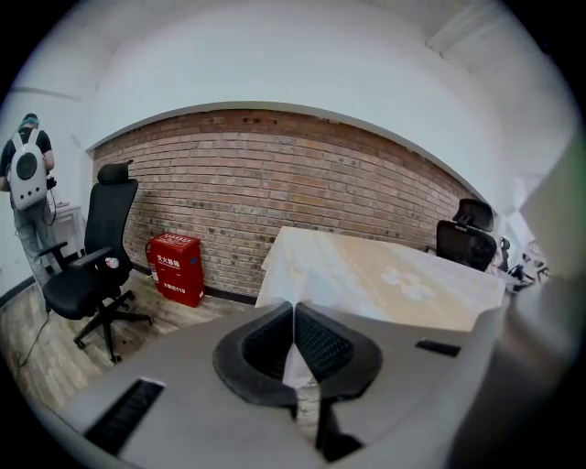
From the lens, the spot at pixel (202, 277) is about 110.7cm away.
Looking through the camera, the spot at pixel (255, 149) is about 82.2cm away.
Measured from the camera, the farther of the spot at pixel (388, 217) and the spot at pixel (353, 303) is the spot at pixel (388, 217).
